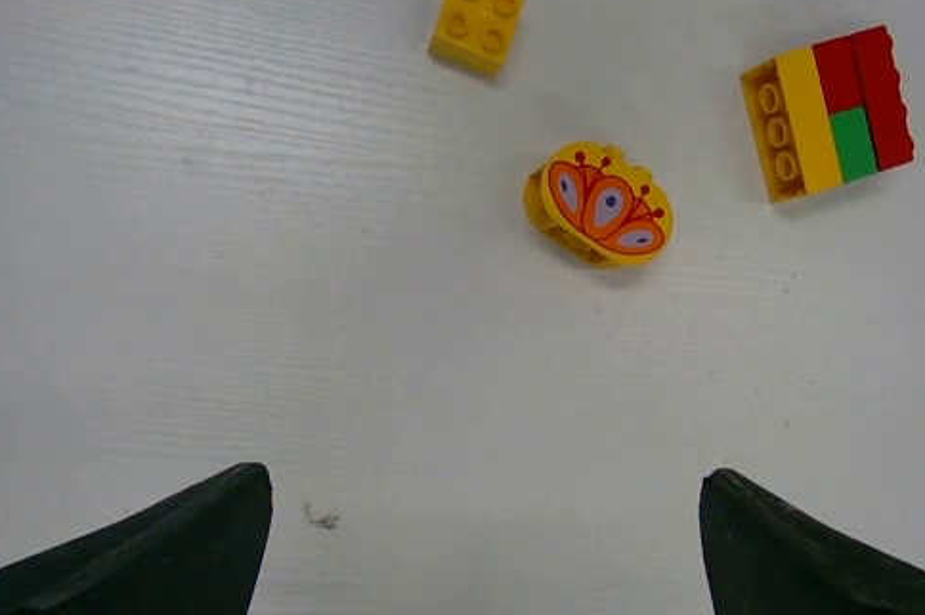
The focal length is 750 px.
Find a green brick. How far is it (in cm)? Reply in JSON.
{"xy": [851, 132], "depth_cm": 33.7}
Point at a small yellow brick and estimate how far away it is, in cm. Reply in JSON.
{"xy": [478, 21], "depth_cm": 30.6}
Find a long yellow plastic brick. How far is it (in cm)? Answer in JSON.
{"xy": [795, 65], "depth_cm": 32.8}
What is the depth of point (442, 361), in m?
0.337
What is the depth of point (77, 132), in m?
0.294
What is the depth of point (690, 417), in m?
0.368
